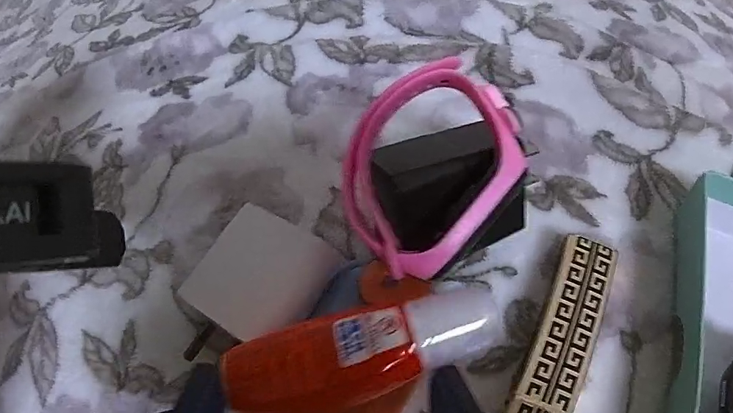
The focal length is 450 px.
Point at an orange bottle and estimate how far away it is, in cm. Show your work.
Location: (315, 367)
Endpoints: (347, 310), (376, 397)
Size in the image = sqrt((376 - 347)^2 + (397 - 310)^2) = 92 px
Physical size ≈ 2.4 cm
Depth = focal length * physical size / size in the image = 450 * 2.4 / 92 = 11.7 cm
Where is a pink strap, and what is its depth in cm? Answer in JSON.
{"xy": [385, 244], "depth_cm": 13.0}
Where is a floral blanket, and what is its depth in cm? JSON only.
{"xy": [205, 62], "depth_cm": 25.6}
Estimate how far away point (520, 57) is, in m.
0.212
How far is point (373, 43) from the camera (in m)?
0.234
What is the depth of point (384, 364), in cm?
11.2
